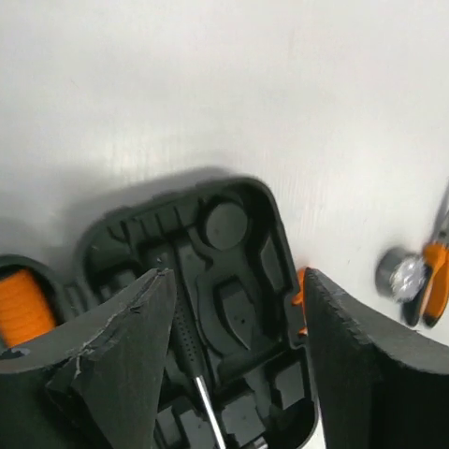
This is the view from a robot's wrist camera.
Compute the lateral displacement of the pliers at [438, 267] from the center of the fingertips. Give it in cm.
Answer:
right: 20.9
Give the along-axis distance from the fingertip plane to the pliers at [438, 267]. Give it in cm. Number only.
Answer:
16.3
